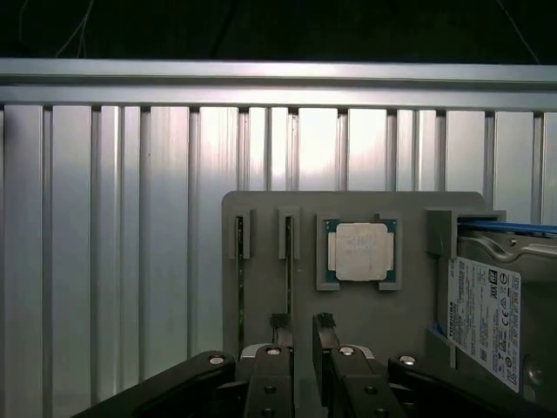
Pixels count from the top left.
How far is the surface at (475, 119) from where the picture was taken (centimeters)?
Its depth is about 27.6 cm.

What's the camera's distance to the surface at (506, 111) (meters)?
0.277 m from the camera.

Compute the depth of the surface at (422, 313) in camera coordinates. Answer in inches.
Roughly 10.6 in from the viewpoint.

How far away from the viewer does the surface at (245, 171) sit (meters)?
Roughly 0.278 m from the viewpoint.

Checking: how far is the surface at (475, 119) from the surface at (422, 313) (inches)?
Estimated: 6.4 in.

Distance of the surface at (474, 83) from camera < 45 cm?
yes

